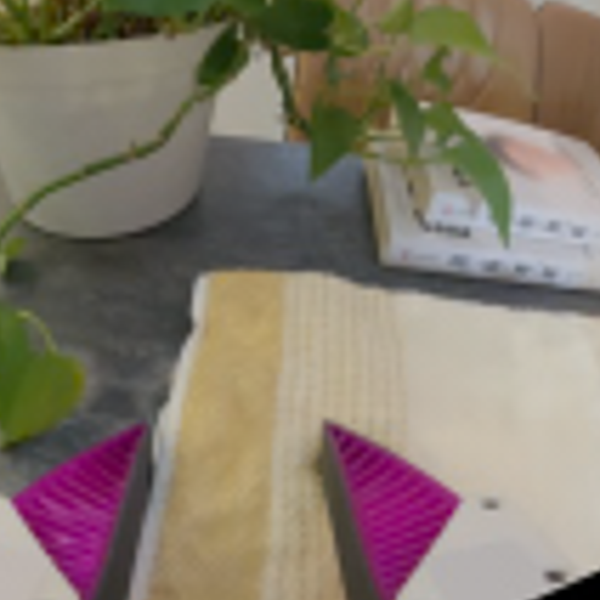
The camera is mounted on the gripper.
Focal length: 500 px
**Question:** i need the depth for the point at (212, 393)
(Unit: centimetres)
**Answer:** 21.2 centimetres

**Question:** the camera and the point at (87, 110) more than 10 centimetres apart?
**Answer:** yes

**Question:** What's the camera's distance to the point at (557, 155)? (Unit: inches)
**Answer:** 14.6 inches

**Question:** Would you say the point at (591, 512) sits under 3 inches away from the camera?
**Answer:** no

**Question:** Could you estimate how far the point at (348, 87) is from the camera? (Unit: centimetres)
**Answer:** 72.9 centimetres

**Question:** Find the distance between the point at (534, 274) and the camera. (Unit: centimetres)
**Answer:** 31.2 centimetres

